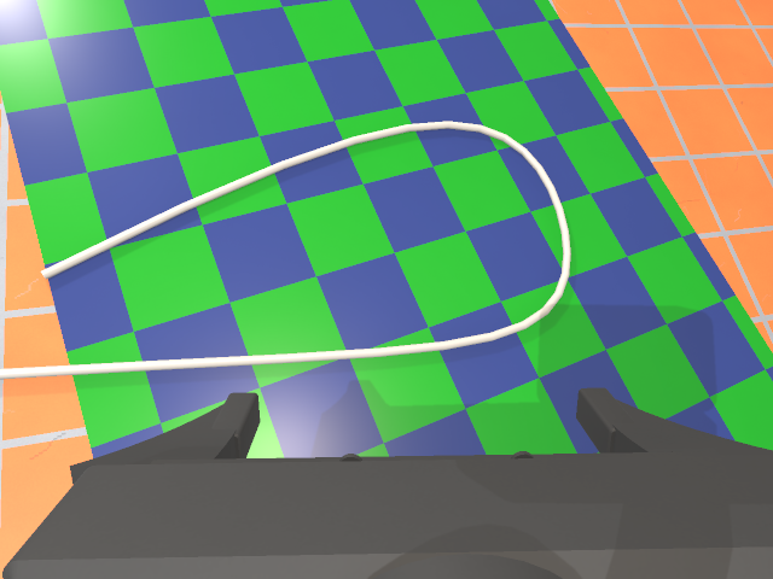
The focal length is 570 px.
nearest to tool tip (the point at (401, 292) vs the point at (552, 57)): the point at (401, 292)
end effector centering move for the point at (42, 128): left 17 centimetres, up 8 centimetres
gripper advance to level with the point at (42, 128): 14 centimetres
